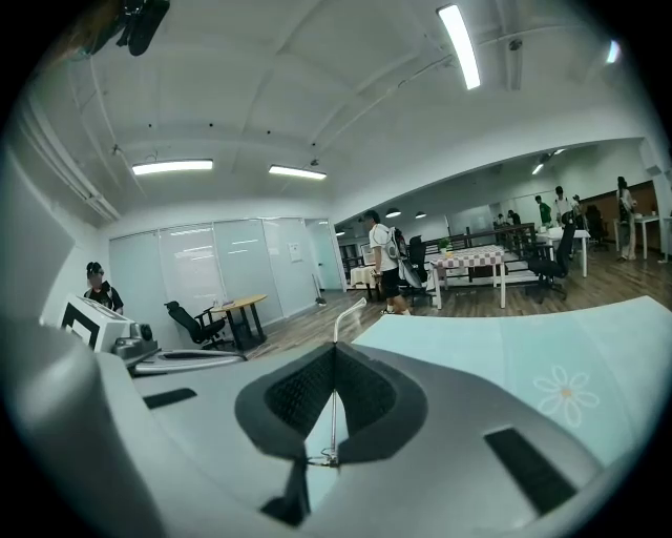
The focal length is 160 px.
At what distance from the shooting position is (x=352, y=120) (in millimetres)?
1730

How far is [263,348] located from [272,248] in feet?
6.938

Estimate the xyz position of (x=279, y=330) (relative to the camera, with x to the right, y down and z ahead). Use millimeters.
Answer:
(-1017, 1174, 2707)

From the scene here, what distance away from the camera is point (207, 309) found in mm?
2248

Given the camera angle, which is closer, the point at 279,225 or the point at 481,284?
the point at 481,284

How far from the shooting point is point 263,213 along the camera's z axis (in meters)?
3.310

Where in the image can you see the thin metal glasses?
(333, 410)

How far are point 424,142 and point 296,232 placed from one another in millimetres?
3467

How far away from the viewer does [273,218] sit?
3463 millimetres

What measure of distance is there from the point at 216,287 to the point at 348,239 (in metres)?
4.565

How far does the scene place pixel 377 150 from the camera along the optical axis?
10.238ft

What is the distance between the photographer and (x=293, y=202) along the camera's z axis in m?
3.844

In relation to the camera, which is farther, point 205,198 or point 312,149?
point 312,149

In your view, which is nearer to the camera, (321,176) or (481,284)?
(481,284)

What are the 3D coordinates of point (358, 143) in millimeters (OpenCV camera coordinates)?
(541, -2854, 3109)

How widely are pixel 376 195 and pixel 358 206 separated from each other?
1.887 feet

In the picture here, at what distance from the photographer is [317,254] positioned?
15.329ft

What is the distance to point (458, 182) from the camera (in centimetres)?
393.0
